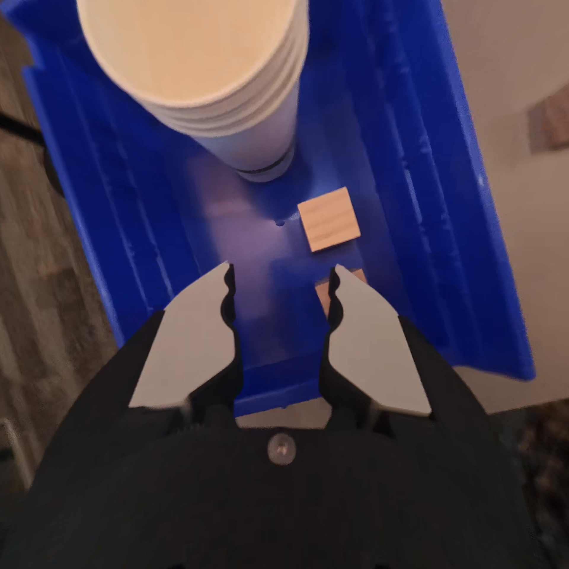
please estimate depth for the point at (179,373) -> 68 mm
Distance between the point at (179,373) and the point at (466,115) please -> 163 mm
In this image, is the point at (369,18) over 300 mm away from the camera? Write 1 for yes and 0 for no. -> 0
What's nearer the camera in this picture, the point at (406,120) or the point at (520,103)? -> The point at (406,120)
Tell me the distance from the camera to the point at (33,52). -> 142 mm
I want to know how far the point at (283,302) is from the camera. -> 233 mm
